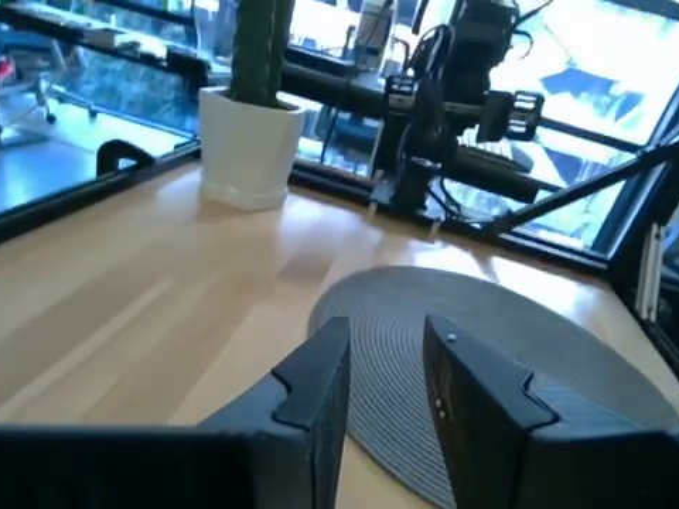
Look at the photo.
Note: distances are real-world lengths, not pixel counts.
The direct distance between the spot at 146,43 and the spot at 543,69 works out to 1.811 m.
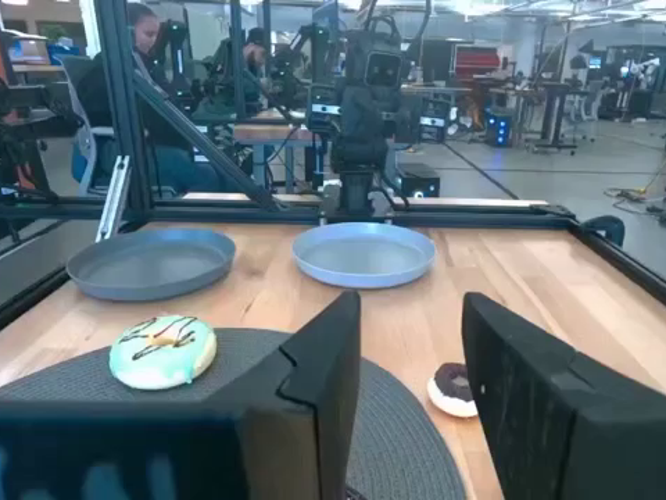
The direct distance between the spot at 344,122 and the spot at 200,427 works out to 0.561 m.
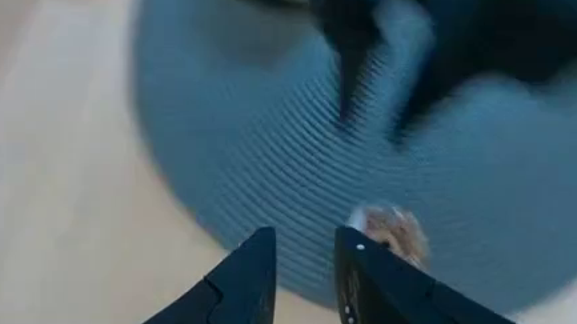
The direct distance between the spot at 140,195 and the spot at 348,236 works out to 0.170 m.
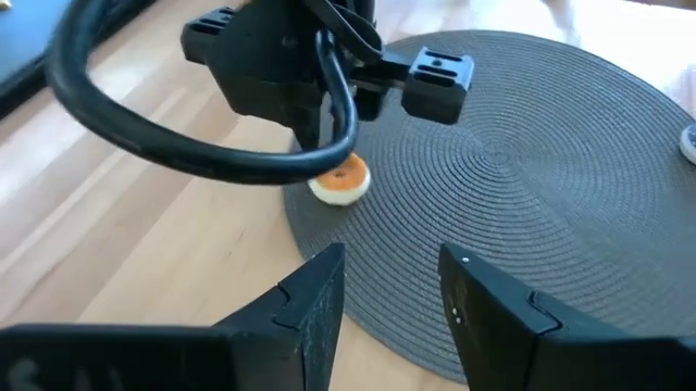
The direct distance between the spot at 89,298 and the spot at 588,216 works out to 0.398 m.
